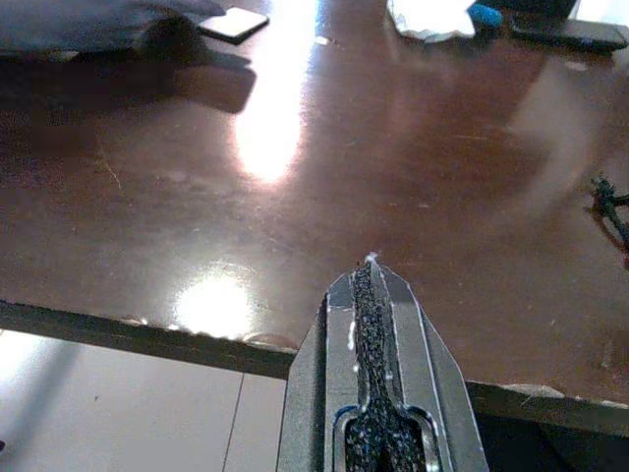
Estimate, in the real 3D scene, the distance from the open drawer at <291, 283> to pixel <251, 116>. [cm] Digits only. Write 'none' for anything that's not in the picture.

none

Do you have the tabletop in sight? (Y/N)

Y

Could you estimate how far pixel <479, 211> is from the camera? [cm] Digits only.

29.3

